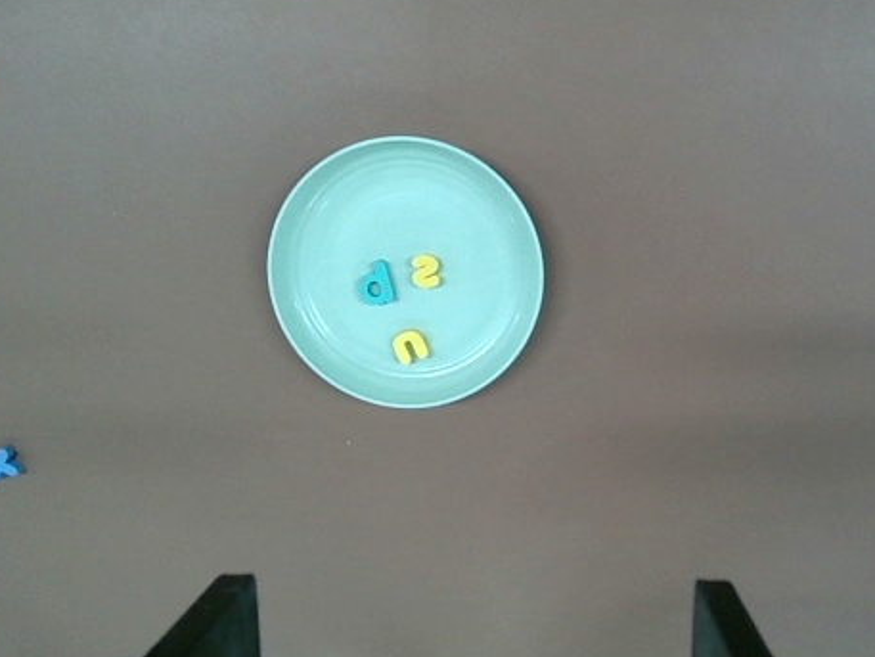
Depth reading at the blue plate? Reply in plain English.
The blue plate has a depth from the camera of 538 millimeters.

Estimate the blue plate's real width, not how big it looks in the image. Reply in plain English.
Edge to edge, the blue plate spans 198 millimeters.

